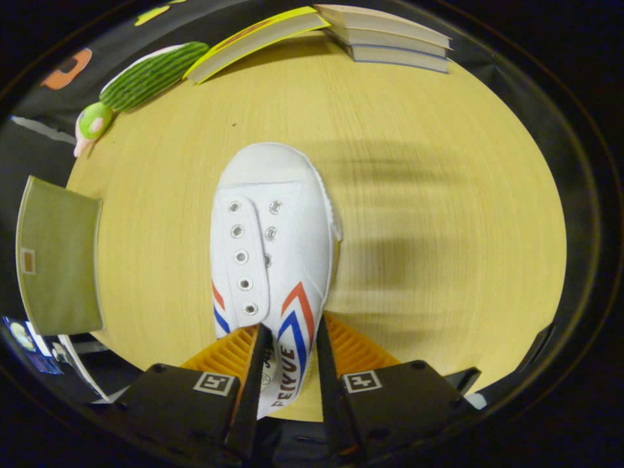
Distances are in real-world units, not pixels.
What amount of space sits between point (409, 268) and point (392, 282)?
2.0cm

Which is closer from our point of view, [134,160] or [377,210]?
[377,210]

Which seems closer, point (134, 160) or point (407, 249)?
point (407, 249)

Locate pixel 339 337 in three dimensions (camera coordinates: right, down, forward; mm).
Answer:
(19, 72, 112)

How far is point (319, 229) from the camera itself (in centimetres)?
12.3

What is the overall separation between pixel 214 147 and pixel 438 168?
0.809 feet

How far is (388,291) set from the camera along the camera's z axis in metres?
0.157

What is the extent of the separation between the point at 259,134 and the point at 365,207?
0.143 m

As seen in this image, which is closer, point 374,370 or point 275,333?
point 374,370

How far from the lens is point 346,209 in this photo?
0.174 meters

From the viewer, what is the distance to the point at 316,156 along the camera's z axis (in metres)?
0.187

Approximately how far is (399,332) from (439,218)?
0.119 meters

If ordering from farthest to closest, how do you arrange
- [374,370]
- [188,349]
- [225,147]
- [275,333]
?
[225,147]
[188,349]
[275,333]
[374,370]

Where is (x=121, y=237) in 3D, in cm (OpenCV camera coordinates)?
(-25.7, 0.5, 19.6)

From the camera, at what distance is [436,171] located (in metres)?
0.175

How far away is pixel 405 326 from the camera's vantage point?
0.485 feet

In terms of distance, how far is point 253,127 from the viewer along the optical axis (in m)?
0.202

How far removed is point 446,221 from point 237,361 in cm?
20.3

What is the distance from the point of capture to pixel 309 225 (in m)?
0.122

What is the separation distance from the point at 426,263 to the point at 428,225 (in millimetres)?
38

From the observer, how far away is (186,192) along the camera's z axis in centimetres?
19.4

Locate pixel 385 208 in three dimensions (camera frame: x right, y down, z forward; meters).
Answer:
(0.063, -0.025, 0.172)

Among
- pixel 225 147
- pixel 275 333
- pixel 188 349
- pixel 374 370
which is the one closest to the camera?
pixel 374 370
